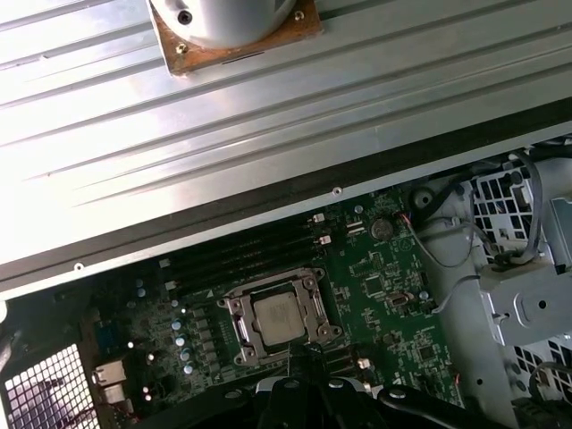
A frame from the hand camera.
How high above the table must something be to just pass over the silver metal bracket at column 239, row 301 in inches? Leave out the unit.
1.1
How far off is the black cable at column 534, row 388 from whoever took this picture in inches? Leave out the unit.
11.9
